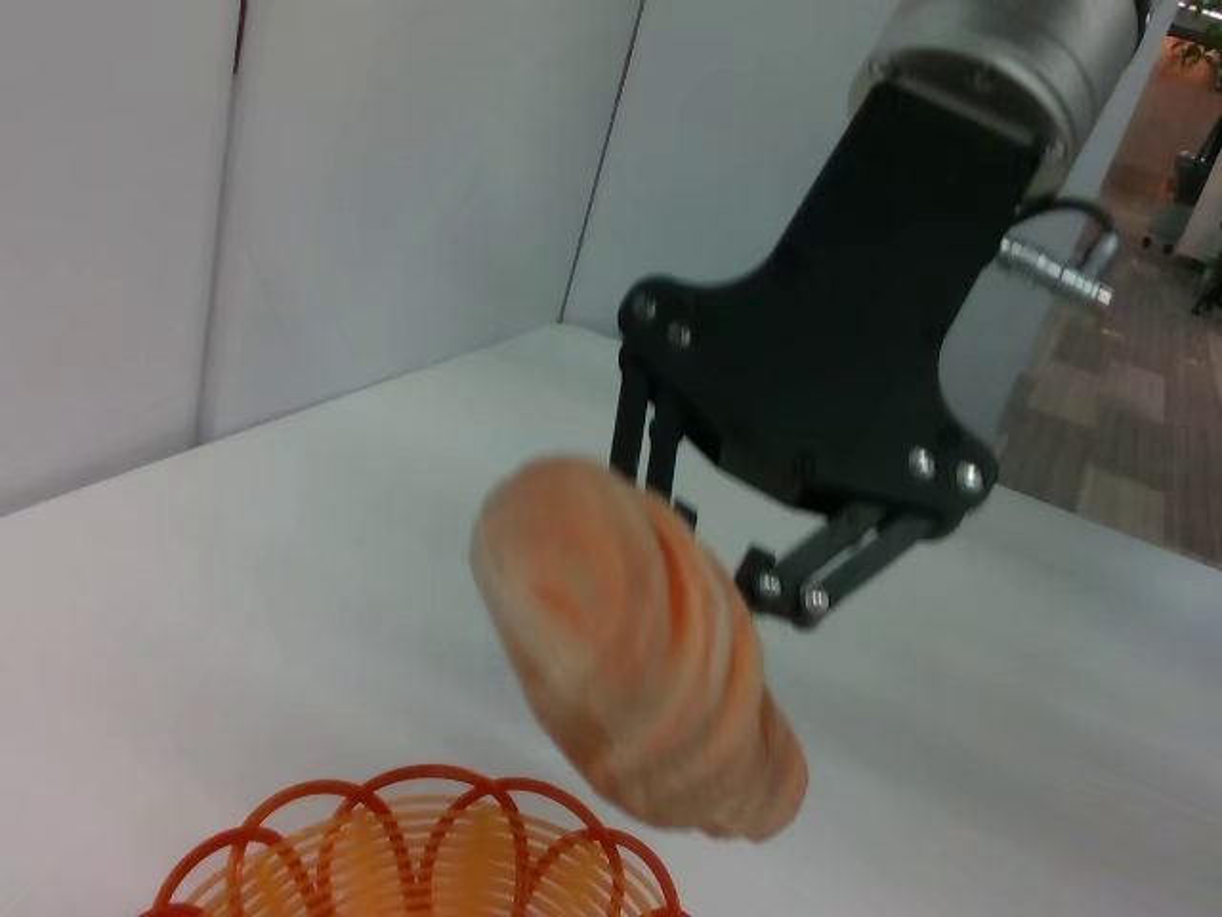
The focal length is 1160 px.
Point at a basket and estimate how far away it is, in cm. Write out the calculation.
Position in the image: (396, 851)
Edge pixels: (207, 841), (638, 841)
Size in pixels = 638 - 207 = 431 px
Actual size: about 11.0 cm
Depth = focal length * actual size / size in pixels = 1160 * 11.0 / 431 = 29.6 cm
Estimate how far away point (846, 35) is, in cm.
75.1
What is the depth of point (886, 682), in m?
0.51
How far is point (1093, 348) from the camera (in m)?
3.72
